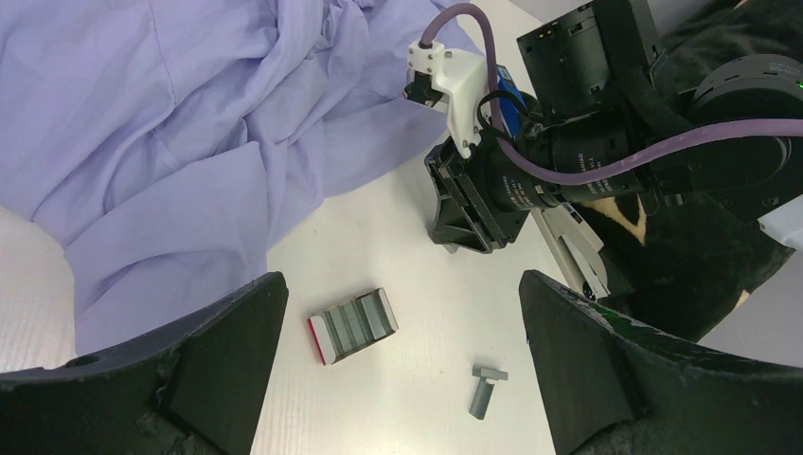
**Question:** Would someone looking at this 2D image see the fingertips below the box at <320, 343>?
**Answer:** no

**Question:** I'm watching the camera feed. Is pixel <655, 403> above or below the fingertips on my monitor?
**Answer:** below

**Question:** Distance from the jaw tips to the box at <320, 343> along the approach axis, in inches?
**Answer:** 2

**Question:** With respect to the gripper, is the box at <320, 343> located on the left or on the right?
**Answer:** left

